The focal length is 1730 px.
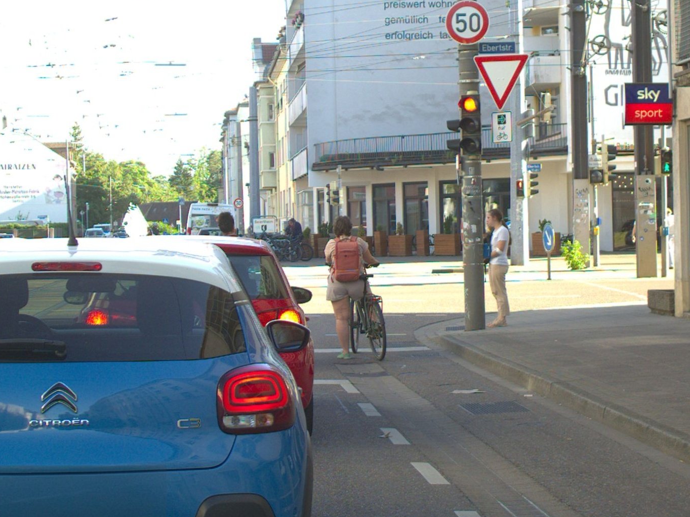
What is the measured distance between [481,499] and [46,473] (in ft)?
15.8

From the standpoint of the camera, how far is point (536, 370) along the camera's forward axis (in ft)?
55.2

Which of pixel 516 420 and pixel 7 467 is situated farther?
pixel 516 420

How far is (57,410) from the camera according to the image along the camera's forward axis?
552cm

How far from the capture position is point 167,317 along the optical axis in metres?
5.77

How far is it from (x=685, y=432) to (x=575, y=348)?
7.28m

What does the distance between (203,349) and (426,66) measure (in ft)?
227

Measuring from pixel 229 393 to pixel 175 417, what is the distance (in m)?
0.21

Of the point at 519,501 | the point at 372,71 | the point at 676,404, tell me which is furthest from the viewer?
the point at 372,71

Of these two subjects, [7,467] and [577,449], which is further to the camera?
[577,449]

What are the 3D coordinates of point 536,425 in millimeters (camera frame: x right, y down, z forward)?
(1470, 1279, 13363)

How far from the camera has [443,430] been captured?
13.5m

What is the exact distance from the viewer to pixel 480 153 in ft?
244

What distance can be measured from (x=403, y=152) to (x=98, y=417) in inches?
2492

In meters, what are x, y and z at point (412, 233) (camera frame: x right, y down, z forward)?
(2.65, -0.97, 67.90)

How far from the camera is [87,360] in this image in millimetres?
5638

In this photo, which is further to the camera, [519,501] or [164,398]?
[519,501]

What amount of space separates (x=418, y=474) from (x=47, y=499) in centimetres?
561

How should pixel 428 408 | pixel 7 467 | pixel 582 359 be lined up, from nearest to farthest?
1. pixel 7 467
2. pixel 428 408
3. pixel 582 359

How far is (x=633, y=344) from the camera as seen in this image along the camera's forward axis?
746 inches

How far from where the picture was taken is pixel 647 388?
47.9ft

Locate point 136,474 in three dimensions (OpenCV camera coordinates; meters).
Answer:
(-0.67, 0.69, 5.58)

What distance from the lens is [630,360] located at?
56.2 ft
